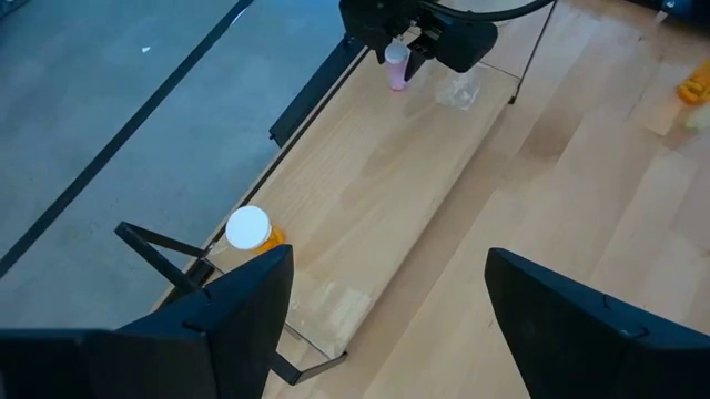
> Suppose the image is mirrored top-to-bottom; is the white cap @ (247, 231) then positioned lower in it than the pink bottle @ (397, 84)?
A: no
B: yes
A
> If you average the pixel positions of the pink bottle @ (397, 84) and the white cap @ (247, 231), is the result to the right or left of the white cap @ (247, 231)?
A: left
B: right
B
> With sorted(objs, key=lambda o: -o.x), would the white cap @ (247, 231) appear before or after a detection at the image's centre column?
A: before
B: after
B
